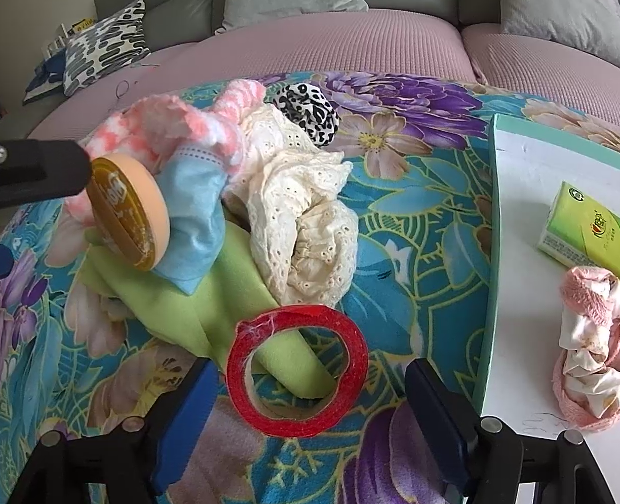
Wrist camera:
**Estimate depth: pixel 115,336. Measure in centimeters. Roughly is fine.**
17 cm

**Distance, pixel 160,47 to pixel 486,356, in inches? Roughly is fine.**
52 in

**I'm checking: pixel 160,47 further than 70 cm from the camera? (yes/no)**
yes

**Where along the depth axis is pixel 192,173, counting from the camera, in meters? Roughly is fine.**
0.12 m

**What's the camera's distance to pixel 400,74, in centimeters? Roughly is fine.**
31 cm

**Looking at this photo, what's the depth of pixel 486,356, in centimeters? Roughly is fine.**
10 cm

